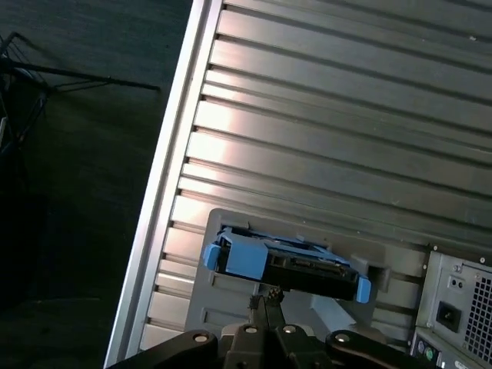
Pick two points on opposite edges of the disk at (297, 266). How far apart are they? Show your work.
True span: about 11.4 cm
Edge pixels: (207, 245), (371, 284)
Apparent span = sqrt((371 - 207)^2 + (284 - 245)^2) = 169 px
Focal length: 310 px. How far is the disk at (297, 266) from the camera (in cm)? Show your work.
Distance from the camera = focal length * true span / apparent span = 310 * 11.4 / 169 = 20.9 cm
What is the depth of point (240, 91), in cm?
36.9
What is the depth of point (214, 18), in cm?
36.9
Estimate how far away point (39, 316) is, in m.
1.119
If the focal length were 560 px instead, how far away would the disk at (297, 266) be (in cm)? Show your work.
Distance from the camera = focal length * true span / apparent span = 560 * 11.4 / 169 = 37.8 cm
